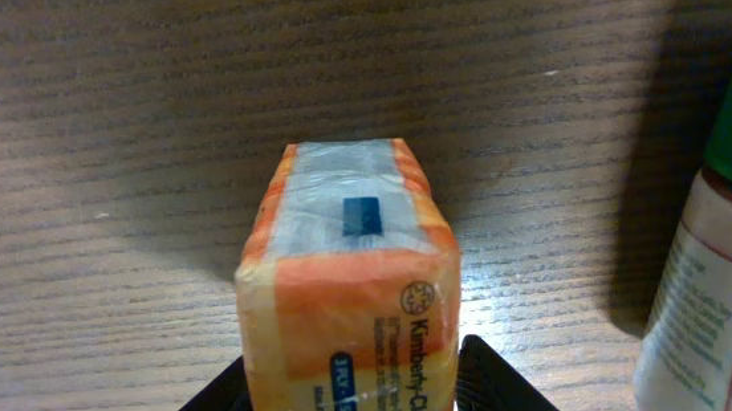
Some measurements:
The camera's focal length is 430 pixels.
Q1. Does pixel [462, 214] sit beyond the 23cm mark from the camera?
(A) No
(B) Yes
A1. (A)

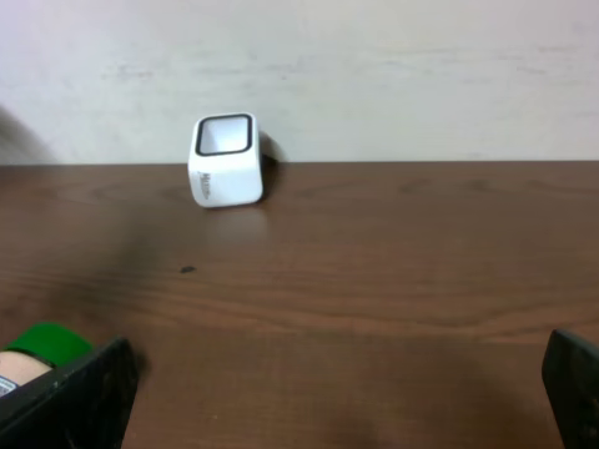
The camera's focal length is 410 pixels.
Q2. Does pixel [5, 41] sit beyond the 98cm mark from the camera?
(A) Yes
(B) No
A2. (B)

